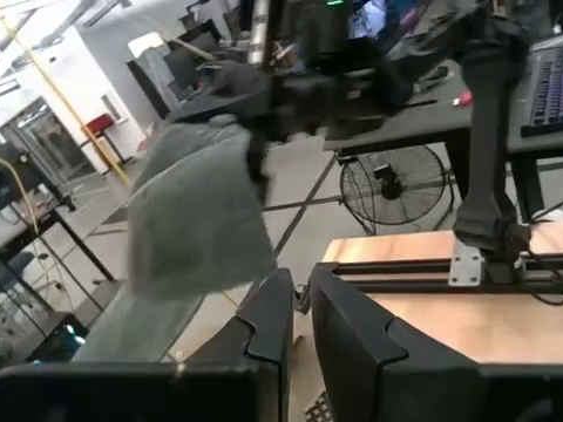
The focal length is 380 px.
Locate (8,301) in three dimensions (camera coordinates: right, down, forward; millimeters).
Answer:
(-1921, 640, 2546)

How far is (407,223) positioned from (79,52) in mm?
4710

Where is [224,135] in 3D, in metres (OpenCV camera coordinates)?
(-0.043, -0.056, 0.283)

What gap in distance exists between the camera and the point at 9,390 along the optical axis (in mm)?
34

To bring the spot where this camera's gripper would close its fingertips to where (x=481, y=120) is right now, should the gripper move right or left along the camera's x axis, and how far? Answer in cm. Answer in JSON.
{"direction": "right", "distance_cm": 28.7}

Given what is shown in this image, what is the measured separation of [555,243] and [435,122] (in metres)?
0.412

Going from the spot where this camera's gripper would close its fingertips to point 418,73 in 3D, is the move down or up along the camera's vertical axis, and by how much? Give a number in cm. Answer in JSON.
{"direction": "up", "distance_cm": 17.3}

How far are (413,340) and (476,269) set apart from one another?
0.707 m

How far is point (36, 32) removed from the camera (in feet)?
14.783

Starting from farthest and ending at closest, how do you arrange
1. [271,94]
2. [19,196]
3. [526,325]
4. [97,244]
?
[97,244] > [19,196] > [526,325] > [271,94]

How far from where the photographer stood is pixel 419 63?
429 mm

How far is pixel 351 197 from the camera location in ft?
7.087

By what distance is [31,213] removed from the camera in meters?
2.397

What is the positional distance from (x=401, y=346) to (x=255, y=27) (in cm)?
29.8

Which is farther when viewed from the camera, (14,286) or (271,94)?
(14,286)

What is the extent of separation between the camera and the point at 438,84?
1153 mm

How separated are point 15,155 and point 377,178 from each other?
2252mm

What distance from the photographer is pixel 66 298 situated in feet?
10.004

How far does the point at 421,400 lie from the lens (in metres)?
0.047

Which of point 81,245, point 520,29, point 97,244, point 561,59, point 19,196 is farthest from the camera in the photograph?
point 97,244

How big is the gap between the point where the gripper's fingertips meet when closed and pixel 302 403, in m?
0.355

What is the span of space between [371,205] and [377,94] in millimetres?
1761

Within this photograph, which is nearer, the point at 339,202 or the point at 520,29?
the point at 520,29

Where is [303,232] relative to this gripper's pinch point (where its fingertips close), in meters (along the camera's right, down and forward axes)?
(0.138, 0.127, 2.481)

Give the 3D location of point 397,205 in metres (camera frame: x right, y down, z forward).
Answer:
(0.618, -0.028, 2.079)

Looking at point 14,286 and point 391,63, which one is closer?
point 391,63

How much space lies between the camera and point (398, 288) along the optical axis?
75.8cm
